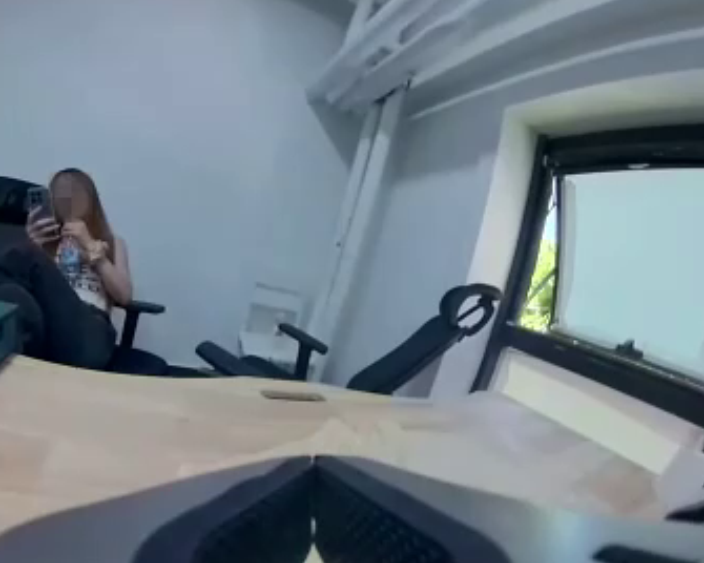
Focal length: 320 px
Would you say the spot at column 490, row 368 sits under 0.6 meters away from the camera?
No

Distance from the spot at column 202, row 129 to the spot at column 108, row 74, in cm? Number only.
63

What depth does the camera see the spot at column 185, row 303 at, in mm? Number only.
1638

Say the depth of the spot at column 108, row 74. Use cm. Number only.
126

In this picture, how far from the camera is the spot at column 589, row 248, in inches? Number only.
50

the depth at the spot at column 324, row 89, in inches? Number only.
68

